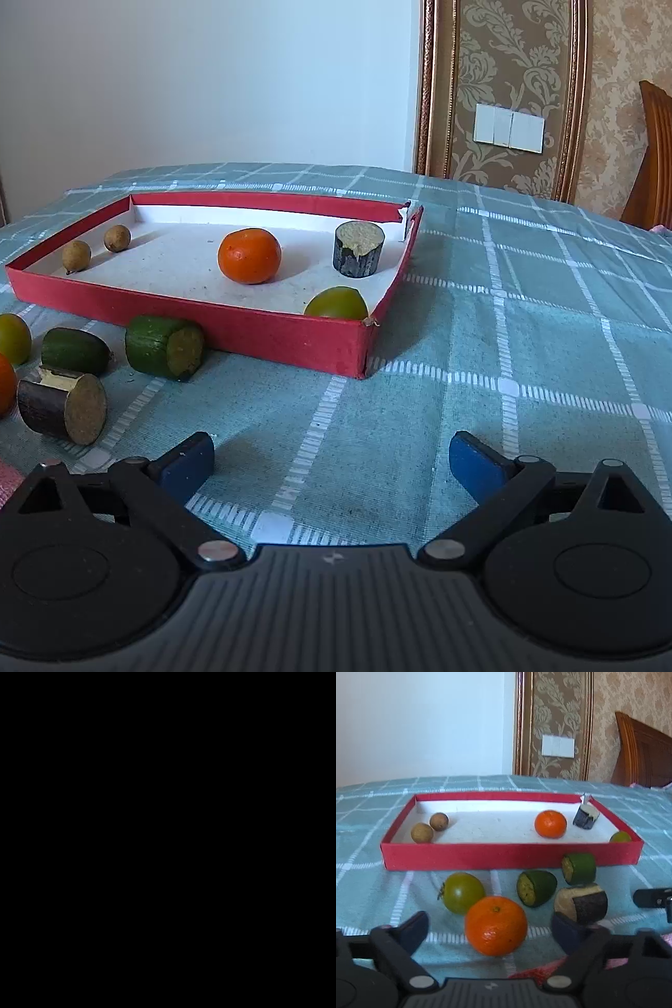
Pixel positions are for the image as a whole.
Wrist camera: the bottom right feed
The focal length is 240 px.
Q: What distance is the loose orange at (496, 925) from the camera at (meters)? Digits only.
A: 0.147
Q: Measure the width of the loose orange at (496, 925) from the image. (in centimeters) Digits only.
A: 4.3
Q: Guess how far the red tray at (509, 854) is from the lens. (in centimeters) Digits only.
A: 24.2
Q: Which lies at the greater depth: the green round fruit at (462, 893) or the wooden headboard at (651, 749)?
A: wooden headboard
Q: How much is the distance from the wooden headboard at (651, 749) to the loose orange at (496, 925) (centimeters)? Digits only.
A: 150.4
